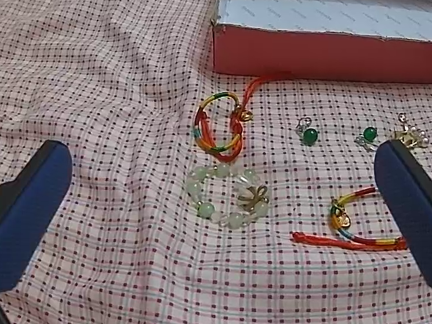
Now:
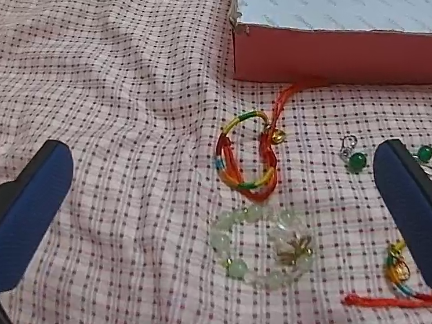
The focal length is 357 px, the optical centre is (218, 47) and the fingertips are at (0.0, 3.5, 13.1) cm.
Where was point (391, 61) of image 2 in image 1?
[343, 60]
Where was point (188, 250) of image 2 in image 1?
[167, 191]
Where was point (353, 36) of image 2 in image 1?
[311, 37]
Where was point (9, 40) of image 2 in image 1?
[24, 33]
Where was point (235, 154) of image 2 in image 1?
[209, 125]
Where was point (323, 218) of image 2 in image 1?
[279, 176]
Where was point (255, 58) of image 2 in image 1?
[230, 54]
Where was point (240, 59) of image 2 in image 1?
[218, 54]
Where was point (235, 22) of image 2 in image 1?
[215, 23]
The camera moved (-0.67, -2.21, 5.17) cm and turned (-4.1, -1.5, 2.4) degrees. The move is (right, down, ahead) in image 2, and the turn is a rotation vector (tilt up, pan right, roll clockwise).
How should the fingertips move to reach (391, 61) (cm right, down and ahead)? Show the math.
Same point in image 1: (343, 60)
Lens distortion: too large to triangulate
Depth ~ 20.7 cm
Right of the camera ~ 10.9 cm
Down from the camera ~ 0.9 cm
Offset = (right, down, depth) - fingertips = (10.9, 0.9, 20.7) - (0.0, 3.5, 13.1) = (10.9, -2.6, 7.6) cm
Between the fingers? no
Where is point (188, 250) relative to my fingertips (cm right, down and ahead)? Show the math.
Same point in image 1: (167, 191)
Lens distortion: too large to triangulate
Depth ~ 14.0 cm
Right of the camera ~ -1.3 cm
Down from the camera ~ 9.1 cm
Offset = (right, down, depth) - fingertips = (-1.3, 9.1, 14.0) - (0.0, 3.5, 13.1) = (-1.3, 5.6, 0.9) cm
Between the fingers? no
